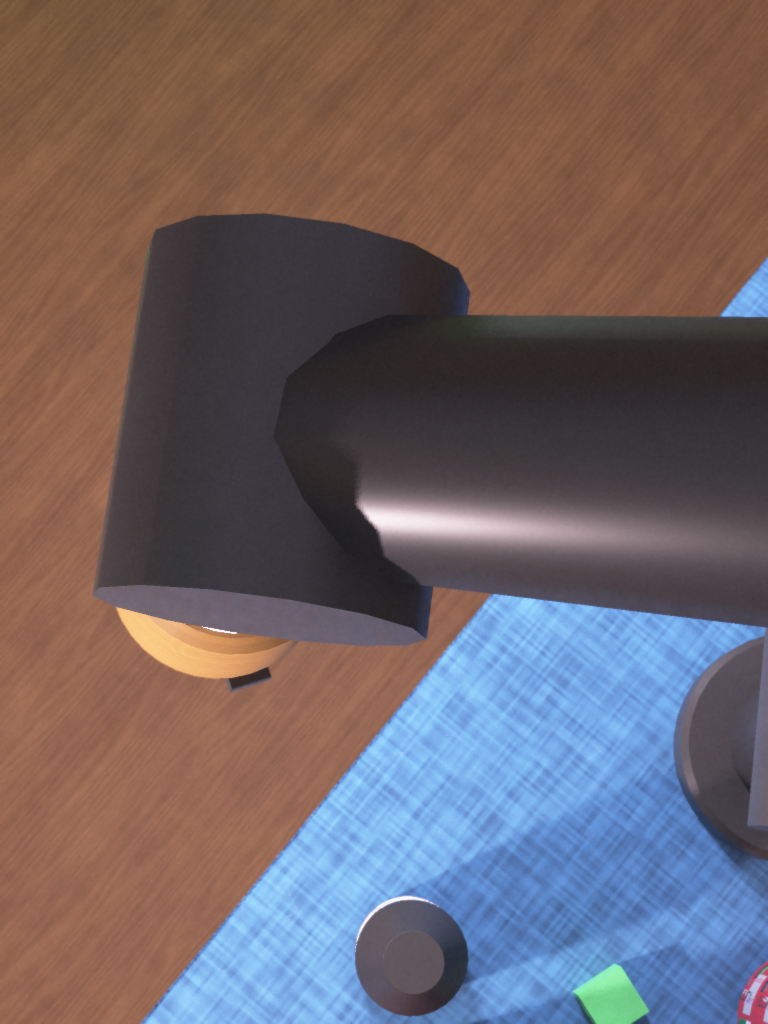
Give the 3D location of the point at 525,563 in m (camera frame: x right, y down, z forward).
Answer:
(0.036, 0.013, 0.483)

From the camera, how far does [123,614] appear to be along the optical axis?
0.723 m

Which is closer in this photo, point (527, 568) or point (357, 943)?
point (527, 568)

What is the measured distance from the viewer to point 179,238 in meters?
0.550

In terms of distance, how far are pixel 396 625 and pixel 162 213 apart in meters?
1.682

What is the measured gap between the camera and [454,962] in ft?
3.165

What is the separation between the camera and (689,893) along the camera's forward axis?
1.098 metres

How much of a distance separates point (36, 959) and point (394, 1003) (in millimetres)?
1130

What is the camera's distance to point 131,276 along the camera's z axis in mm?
2147

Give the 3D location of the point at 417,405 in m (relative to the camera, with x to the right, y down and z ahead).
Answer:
(0.009, -0.028, 0.494)

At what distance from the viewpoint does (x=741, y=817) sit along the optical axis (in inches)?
42.17

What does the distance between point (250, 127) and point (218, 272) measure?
1.688 meters

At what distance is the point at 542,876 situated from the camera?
109.9cm

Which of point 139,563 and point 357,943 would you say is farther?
point 357,943

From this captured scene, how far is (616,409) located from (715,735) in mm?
655

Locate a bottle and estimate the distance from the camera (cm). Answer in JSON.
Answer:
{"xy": [410, 956], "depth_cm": 93.2}

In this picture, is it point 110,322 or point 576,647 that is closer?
point 576,647

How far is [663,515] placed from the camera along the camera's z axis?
44.6cm
